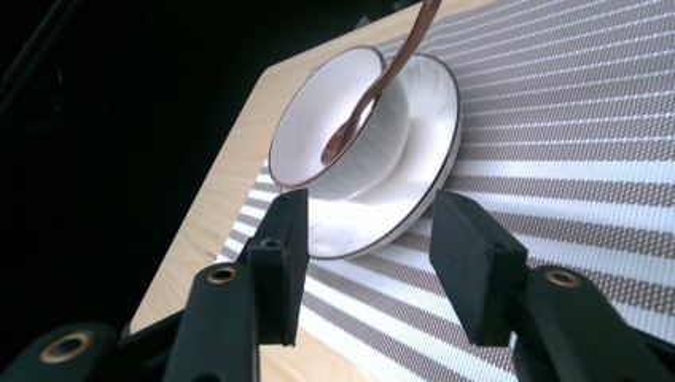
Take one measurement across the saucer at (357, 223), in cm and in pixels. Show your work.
Actual span ≈ 14.8 cm
Edge pixels: (326, 258), (456, 83)
Span in the image = √((456 - 326)² + (258 - 83)²) = 218 px
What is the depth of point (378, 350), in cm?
21.6
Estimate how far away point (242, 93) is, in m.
1.23
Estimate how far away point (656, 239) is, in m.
0.14
